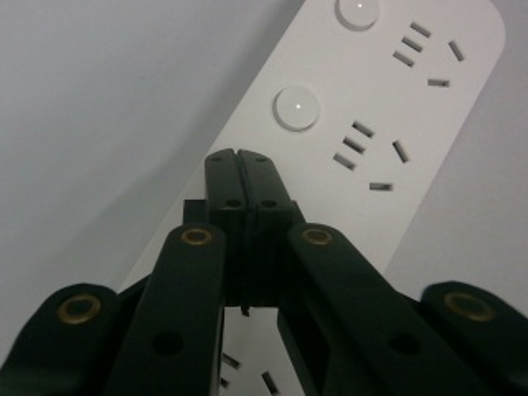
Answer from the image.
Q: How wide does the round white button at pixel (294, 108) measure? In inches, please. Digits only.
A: 0.6
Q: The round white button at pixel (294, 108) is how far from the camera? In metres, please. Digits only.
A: 0.117
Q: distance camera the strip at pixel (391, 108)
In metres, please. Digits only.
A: 0.121
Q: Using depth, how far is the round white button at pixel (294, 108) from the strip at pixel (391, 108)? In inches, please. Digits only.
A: 1.3
